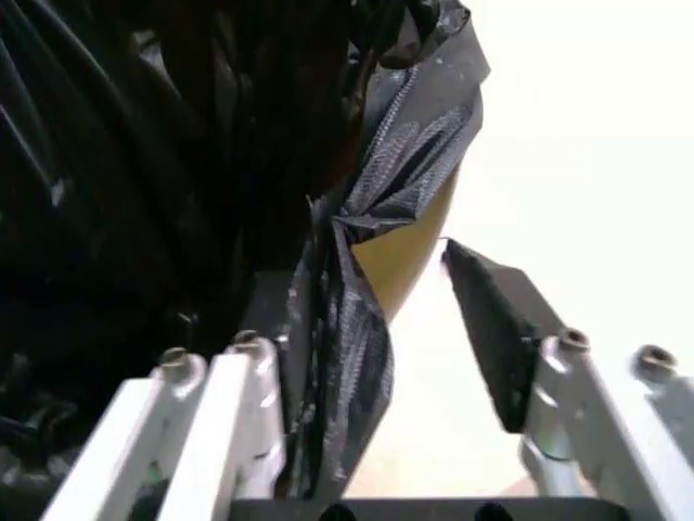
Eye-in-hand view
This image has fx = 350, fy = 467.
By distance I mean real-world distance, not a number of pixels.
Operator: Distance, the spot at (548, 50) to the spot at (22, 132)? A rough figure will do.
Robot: 425 millimeters
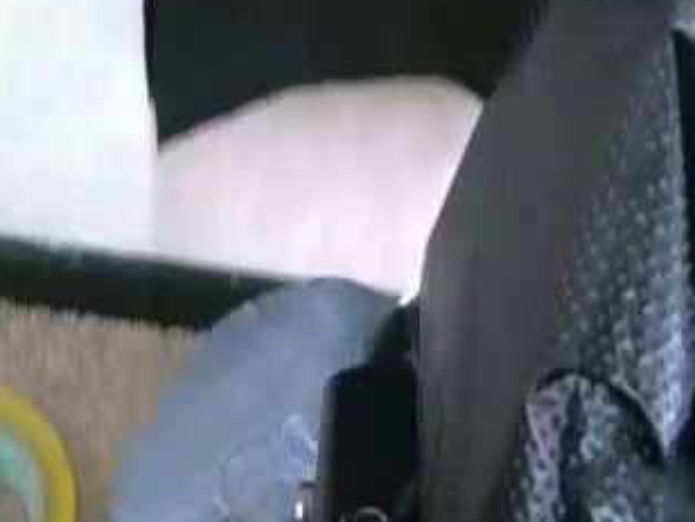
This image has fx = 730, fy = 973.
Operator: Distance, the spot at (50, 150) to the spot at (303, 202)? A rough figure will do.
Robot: 158 millimeters
